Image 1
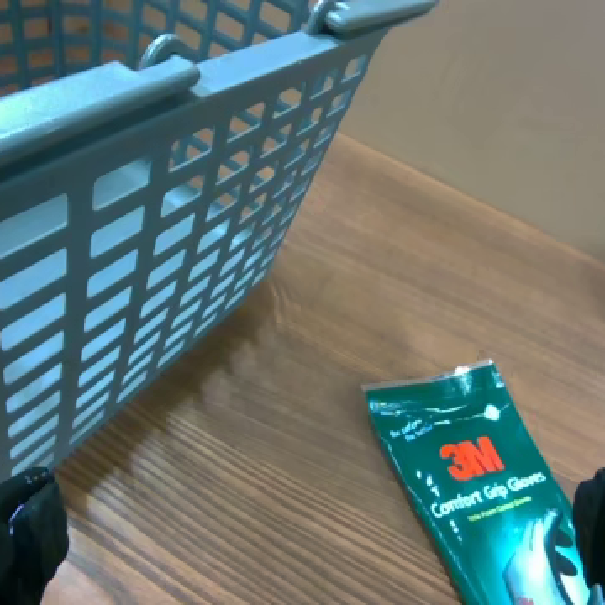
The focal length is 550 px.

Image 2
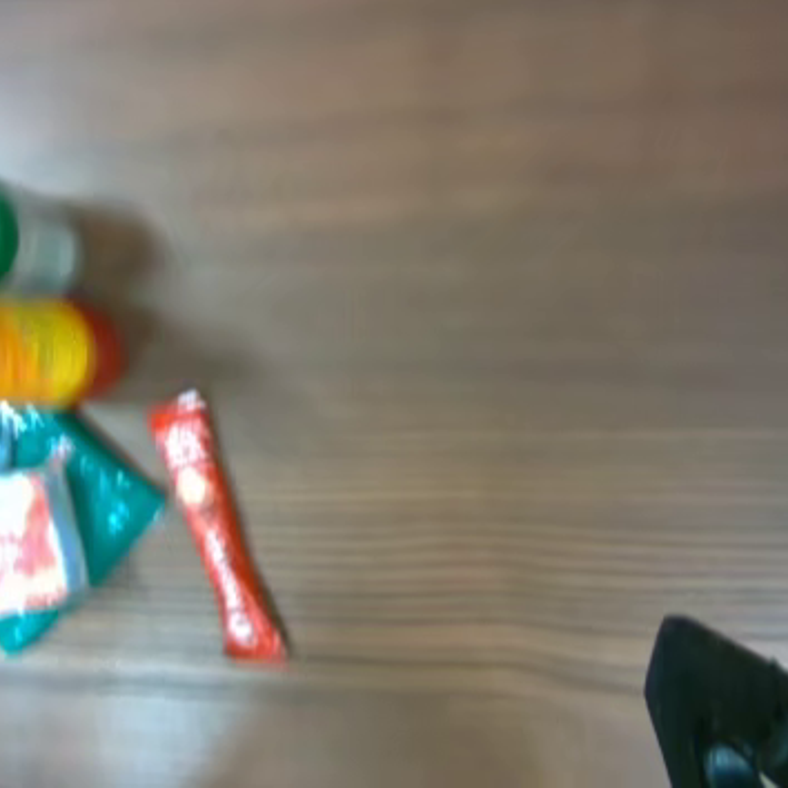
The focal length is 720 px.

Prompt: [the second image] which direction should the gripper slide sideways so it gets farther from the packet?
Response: right

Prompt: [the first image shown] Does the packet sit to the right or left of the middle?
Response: right

